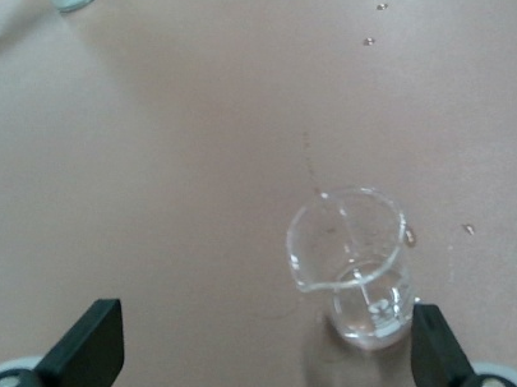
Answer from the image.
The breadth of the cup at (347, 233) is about 0.06 m.
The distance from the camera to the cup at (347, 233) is 0.27 m.
